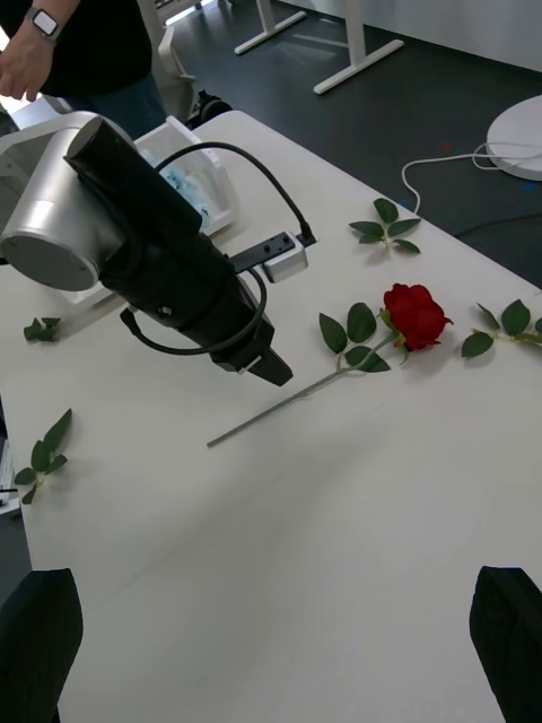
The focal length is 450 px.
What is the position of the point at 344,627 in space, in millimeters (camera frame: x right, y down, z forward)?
(76, 252, 420)

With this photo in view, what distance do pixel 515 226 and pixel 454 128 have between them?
717mm

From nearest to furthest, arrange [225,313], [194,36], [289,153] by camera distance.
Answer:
1. [225,313]
2. [289,153]
3. [194,36]

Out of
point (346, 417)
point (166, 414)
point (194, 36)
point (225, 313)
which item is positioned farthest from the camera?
point (194, 36)

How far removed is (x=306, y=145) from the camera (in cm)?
231.4

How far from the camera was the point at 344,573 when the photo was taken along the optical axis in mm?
446

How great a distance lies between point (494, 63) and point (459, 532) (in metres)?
2.625

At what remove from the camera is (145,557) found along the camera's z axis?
516mm

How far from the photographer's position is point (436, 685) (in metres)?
0.377

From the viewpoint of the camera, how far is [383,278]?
2.132 ft

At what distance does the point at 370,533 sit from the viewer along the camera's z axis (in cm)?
46.0

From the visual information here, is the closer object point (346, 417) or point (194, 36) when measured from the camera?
point (346, 417)

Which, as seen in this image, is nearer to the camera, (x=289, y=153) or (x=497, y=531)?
(x=497, y=531)

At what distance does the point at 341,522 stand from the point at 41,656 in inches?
16.59

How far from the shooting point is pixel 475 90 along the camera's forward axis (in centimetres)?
212.9

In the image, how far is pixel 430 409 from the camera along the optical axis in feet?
1.695

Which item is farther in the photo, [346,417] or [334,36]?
[334,36]

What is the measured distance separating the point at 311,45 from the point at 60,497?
11.059ft

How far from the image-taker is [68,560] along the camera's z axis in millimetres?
542

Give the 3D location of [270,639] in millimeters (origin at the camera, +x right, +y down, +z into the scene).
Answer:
(5, 272, 432)

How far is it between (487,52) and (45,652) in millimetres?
2866

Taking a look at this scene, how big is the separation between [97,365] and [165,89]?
1.513 meters

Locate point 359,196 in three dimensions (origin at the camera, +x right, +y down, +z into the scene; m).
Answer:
(0.164, -0.290, 0.768)
